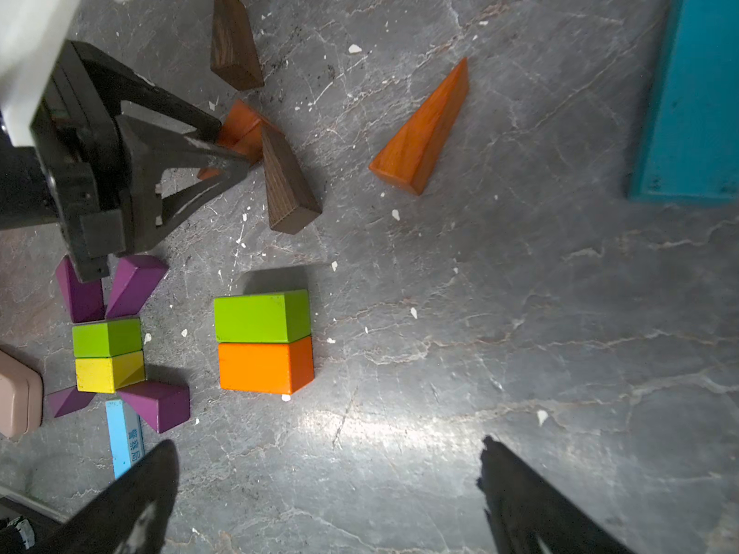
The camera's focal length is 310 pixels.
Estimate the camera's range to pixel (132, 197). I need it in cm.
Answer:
roughly 13.1 centimeters
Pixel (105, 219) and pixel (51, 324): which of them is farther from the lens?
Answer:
pixel (51, 324)
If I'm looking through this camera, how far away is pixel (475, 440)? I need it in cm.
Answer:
roughly 18.1 centimeters
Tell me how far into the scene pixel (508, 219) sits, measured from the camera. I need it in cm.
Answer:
roughly 17.4 centimeters
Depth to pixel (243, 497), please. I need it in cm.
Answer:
roughly 23.7 centimeters
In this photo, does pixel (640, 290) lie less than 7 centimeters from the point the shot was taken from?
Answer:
no
